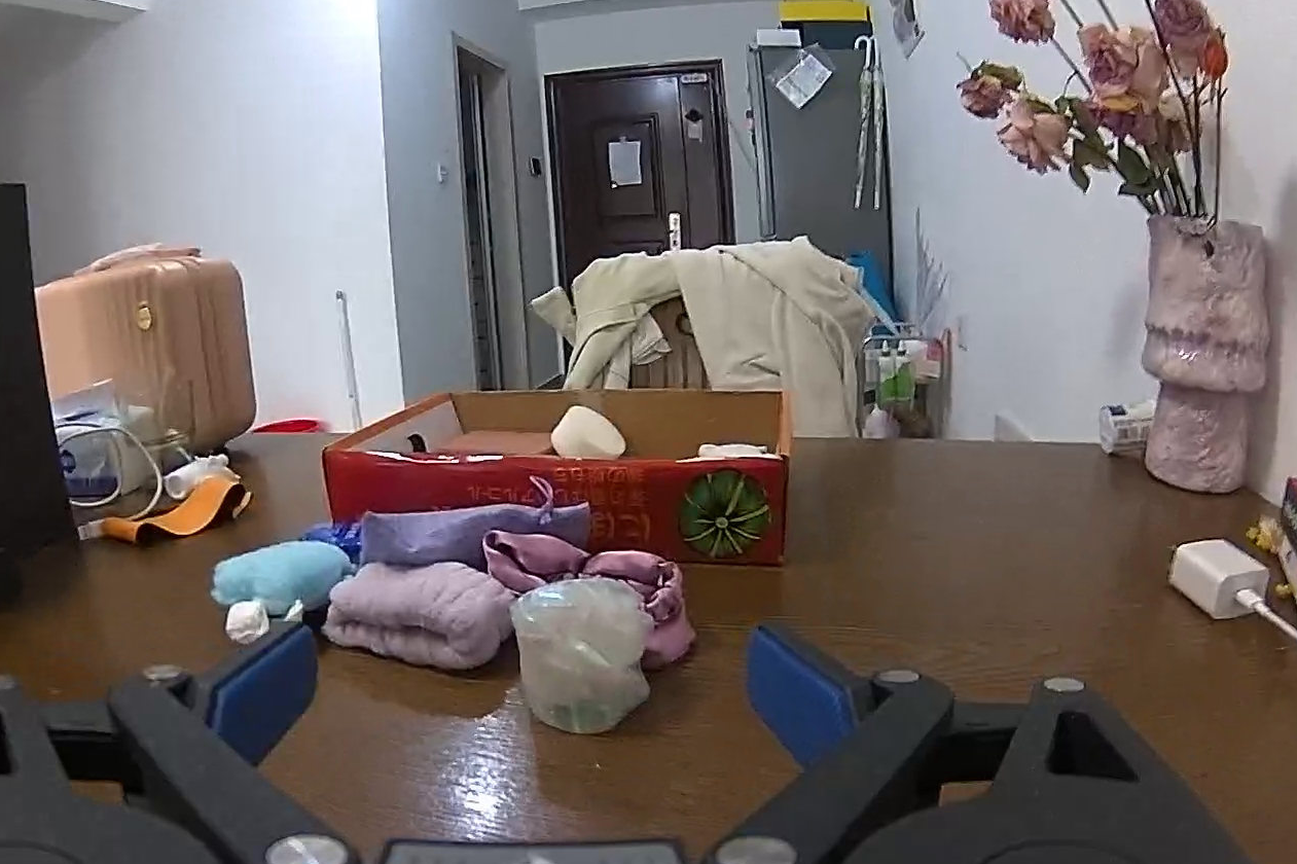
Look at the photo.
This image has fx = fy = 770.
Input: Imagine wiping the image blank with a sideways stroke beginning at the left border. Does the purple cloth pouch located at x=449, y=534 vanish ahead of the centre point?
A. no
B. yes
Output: B
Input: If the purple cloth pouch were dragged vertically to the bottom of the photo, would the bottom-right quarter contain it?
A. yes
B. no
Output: B
